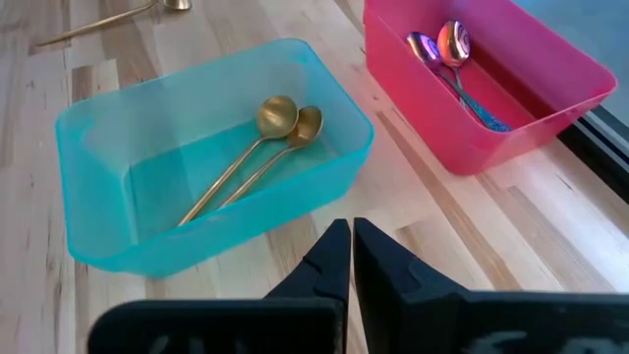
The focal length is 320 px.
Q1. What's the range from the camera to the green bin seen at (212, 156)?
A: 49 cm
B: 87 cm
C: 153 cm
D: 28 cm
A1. D: 28 cm

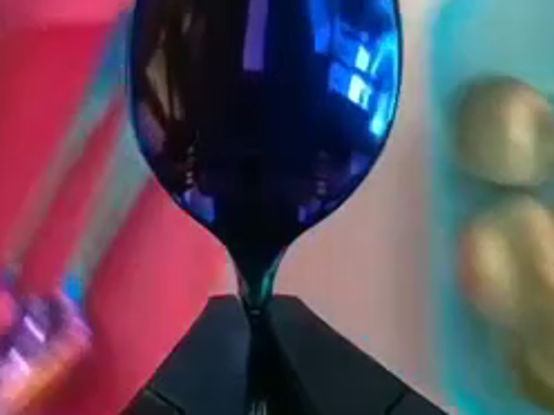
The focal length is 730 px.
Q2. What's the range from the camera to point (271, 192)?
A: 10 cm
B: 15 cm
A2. A: 10 cm

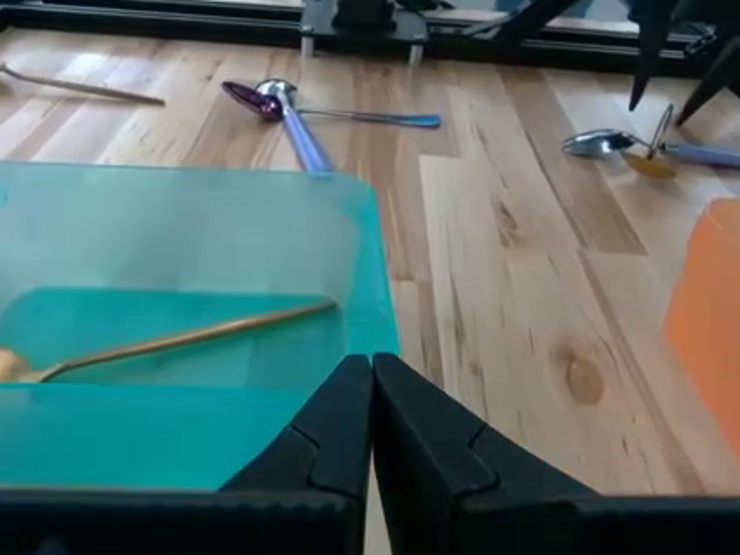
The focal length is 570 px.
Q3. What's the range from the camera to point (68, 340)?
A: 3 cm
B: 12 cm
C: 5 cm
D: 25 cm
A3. D: 25 cm

